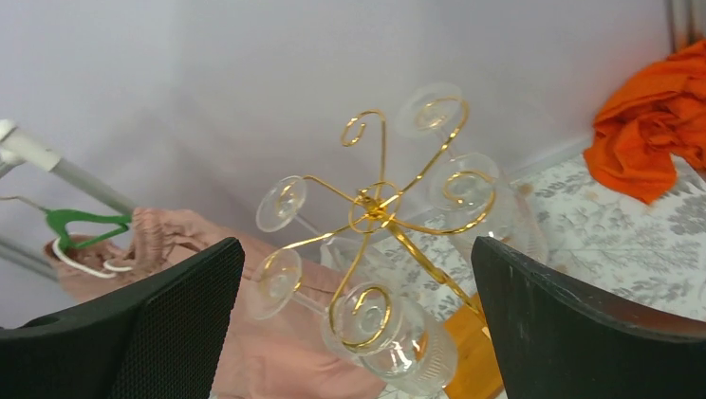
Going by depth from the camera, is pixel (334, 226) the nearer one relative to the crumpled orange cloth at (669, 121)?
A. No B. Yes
A
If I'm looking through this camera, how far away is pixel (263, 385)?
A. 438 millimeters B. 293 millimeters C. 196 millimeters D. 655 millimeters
D
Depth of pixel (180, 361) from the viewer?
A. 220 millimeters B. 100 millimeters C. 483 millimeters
B
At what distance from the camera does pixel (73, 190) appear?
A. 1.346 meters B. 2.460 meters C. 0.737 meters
C
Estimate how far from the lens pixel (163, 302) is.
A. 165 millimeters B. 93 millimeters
B
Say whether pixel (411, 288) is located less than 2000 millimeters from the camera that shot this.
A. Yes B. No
A
